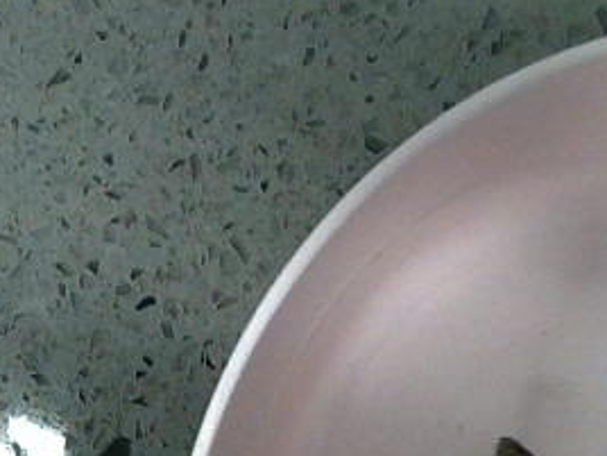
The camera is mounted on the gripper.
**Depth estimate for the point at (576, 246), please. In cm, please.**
Its depth is about 13.0 cm.

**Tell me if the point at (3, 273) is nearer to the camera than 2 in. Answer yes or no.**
No.

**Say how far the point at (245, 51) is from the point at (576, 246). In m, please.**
Straight line: 0.054 m.

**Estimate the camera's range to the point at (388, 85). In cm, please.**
Roughly 13.1 cm.

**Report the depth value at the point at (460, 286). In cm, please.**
12.7 cm from the camera.

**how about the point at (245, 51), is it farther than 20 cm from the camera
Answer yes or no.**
No.

